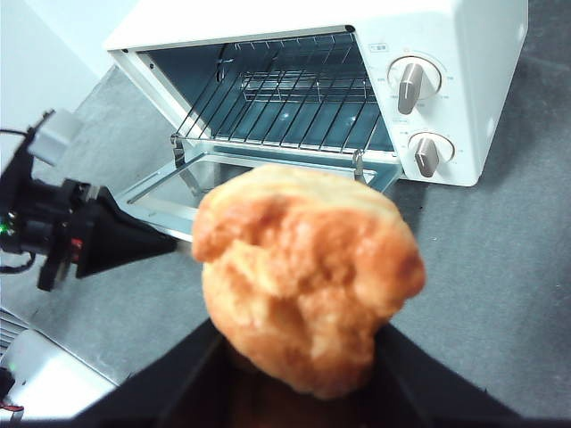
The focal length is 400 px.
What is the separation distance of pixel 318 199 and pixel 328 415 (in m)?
0.046

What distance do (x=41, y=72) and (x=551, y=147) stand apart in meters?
1.517

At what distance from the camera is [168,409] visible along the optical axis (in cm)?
6.9

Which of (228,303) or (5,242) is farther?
(5,242)

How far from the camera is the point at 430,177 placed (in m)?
0.366

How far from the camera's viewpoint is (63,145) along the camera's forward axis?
366mm

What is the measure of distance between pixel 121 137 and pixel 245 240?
714mm

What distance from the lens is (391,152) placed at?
0.370m

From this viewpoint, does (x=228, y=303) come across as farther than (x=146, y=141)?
No

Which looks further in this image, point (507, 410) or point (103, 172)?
point (103, 172)

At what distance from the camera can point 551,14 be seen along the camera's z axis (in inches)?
17.90

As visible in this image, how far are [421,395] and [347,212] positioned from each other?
0.036 m

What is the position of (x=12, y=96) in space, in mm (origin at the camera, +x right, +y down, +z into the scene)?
(-910, -379, 1311)

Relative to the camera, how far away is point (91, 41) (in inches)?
51.72

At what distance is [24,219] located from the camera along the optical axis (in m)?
0.356

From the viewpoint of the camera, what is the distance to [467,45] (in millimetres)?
251

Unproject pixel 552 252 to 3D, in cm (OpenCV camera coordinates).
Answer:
(20.7, 3.2, 32.2)

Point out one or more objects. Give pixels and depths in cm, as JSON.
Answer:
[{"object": "golden bread", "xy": [303, 275], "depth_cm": 7.7}, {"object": "open oven", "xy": [463, 53], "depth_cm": 25.1}]
